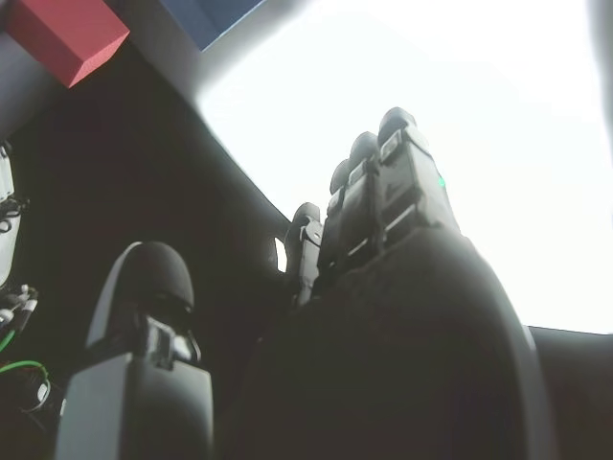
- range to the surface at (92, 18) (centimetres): 29.4
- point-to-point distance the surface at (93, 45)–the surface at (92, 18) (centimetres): 2.8
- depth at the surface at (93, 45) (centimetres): 29.3
